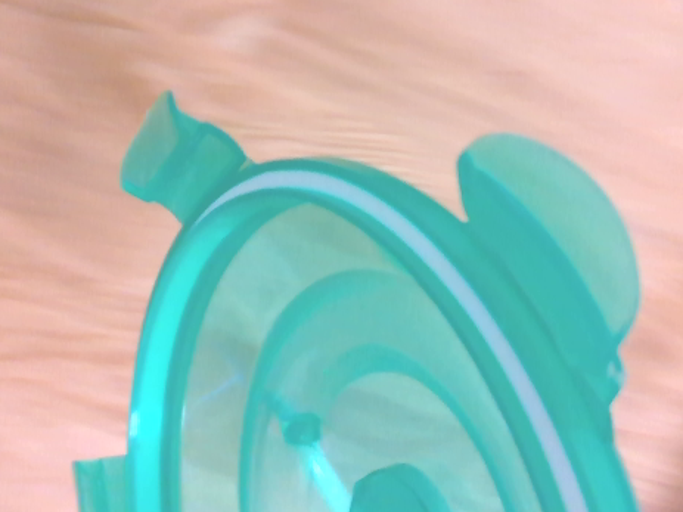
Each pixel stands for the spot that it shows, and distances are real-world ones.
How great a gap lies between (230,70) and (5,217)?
107 millimetres

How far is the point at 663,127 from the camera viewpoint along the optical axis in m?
0.425

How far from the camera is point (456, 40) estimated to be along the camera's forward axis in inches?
15.68

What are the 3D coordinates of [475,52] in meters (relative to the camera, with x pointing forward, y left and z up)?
(0.401, -0.061, 0.092)

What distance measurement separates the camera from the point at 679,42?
426 millimetres

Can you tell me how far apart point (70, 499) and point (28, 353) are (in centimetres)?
5.8

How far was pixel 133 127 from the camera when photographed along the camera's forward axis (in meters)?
0.363

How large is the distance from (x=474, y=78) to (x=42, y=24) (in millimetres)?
184

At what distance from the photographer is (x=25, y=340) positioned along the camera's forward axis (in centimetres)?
34.8

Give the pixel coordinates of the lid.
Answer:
(379, 393)

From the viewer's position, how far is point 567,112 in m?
0.412

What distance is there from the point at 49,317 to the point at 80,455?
54 millimetres

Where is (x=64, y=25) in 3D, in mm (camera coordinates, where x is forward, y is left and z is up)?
(357, 110, 92)

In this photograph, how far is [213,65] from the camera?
0.372 meters

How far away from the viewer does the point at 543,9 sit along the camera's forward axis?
1.341 feet
